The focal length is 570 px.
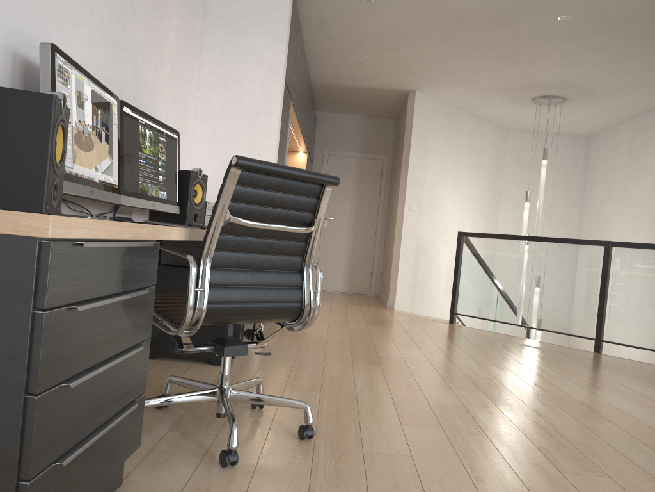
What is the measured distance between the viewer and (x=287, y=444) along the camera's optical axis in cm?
207

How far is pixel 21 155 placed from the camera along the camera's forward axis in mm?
1527

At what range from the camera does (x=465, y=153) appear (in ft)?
25.6

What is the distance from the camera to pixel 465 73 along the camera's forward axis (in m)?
6.11

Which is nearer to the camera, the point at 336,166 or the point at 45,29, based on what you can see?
the point at 45,29

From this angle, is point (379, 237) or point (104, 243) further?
point (379, 237)

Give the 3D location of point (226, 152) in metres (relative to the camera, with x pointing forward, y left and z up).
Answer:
(4.02, 0.72, 0.66)

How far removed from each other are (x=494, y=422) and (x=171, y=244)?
2046 mm

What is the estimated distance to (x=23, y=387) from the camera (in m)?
1.01

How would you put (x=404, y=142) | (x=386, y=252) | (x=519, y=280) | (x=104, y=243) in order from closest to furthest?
(x=104, y=243)
(x=519, y=280)
(x=404, y=142)
(x=386, y=252)

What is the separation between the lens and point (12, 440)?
101 centimetres

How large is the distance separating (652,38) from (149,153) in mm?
4268

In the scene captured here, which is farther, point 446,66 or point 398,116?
point 398,116

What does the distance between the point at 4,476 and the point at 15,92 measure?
1.00 m

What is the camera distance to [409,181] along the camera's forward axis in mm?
7000

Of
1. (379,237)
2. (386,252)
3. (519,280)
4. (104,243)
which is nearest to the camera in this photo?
(104,243)

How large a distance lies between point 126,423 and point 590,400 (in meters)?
2.68

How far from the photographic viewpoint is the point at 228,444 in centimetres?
180

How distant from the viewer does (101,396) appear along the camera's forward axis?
1306 mm

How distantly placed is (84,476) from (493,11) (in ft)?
14.6

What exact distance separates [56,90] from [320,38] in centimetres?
406

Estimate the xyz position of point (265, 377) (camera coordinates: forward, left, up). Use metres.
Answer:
(3.03, 0.33, -0.70)

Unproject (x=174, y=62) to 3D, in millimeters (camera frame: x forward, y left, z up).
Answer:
(3465, 936, 1120)
